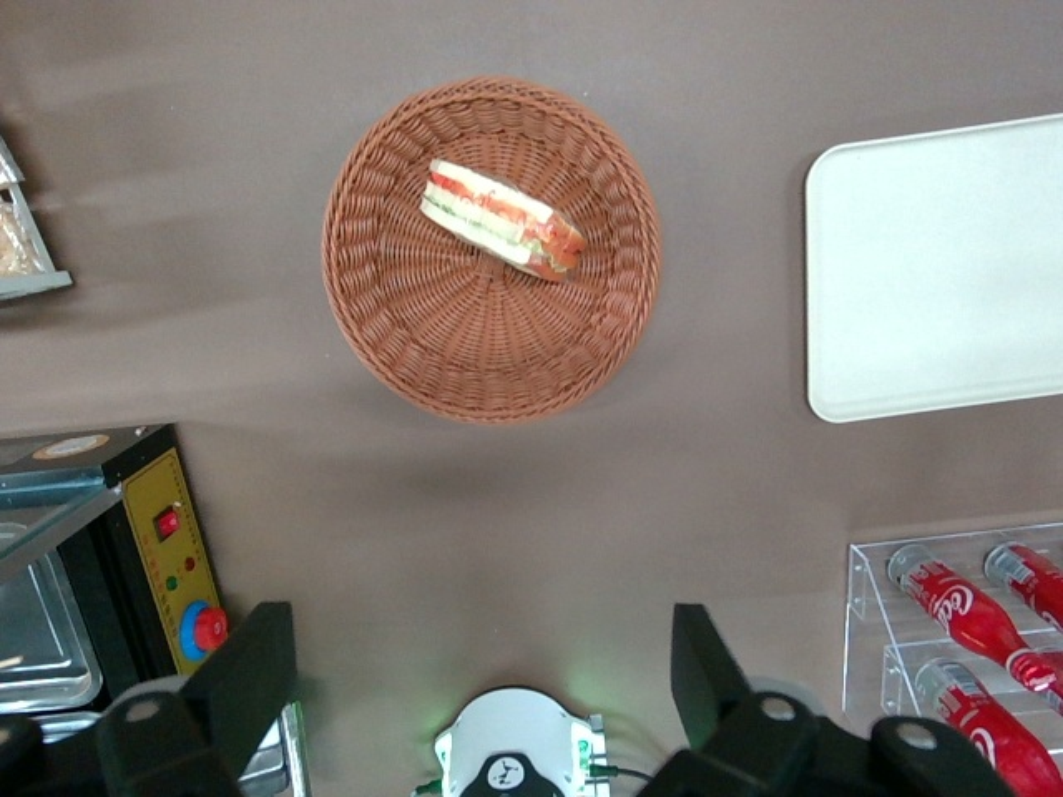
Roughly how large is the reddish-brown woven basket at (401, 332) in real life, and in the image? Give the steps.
Real size ≈ 28.9 cm
Edges: (491, 78), (491, 422)
Size in pixels = 422 − 78 = 344 px
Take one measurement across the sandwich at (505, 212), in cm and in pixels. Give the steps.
Real size ≈ 5.1 cm
Edges: (485, 250), (517, 190)
Size in pixels = √((517 − 485)² + (250 − 190)²) = 68 px
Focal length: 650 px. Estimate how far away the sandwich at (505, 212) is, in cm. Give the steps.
Distance from the camera = focal length × real size ÷ size in pixels = 650 × 5.1 ÷ 68 = 48.7 cm
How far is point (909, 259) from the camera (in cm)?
60.9
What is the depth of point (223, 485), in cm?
67.5
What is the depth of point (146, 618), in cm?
57.9
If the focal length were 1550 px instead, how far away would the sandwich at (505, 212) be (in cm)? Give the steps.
Distance from the camera = focal length × real size ÷ size in pixels = 1550 × 5.1 ÷ 68 = 116.2 cm
